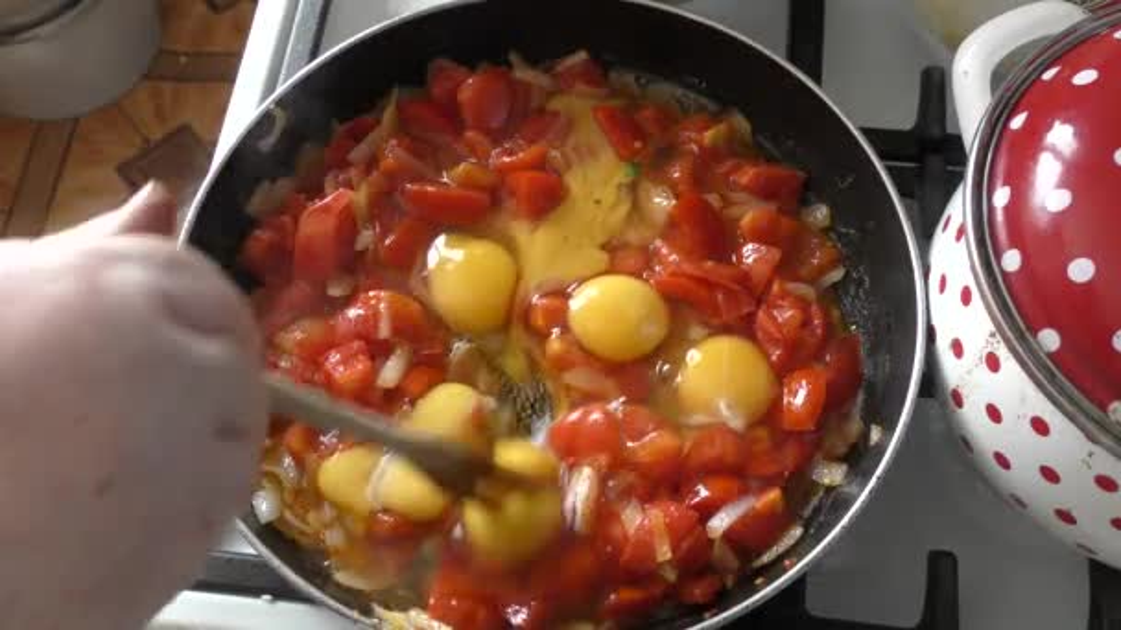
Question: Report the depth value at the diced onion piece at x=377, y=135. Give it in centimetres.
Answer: about 67.8 centimetres

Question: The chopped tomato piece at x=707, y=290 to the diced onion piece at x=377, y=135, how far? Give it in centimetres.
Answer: about 14.1 centimetres

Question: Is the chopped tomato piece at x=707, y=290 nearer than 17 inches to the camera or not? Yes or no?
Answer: no

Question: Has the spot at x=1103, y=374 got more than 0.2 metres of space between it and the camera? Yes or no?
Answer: yes

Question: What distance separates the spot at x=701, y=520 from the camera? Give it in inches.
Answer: about 23.6 inches

